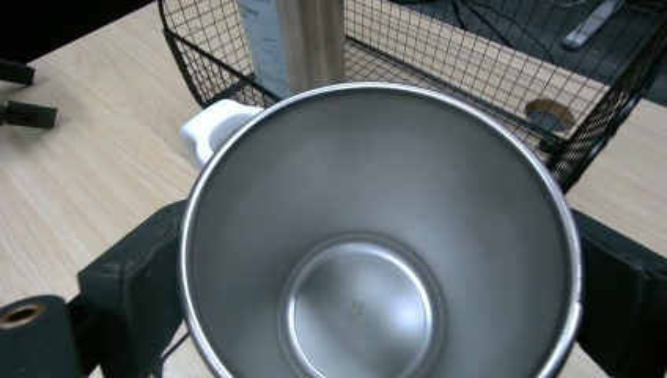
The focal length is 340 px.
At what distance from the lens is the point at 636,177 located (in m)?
0.309

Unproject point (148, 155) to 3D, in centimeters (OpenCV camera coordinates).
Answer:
(-18.9, -3.4, 34.9)

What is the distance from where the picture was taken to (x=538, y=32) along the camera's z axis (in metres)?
1.441

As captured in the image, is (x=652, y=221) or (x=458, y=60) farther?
(x=458, y=60)

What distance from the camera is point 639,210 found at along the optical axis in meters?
0.290

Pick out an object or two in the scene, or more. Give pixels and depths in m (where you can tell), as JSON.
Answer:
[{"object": "basket", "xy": [604, 101]}, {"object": "tumbler", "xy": [294, 40], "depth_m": 0.264}, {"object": "white handle", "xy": [216, 125]}]

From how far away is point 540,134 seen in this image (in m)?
0.336

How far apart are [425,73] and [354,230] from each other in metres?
0.339

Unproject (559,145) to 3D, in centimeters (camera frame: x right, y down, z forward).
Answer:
(21.7, -4.1, 32.5)

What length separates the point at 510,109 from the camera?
0.364 m

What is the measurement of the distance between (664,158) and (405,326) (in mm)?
375

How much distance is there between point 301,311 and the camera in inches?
3.76

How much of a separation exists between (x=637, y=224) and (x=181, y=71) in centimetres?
42.7

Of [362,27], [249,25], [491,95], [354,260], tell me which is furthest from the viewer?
[362,27]

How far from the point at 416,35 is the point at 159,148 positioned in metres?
0.341

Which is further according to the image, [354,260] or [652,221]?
[652,221]

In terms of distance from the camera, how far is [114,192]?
324mm

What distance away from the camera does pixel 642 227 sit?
0.281m
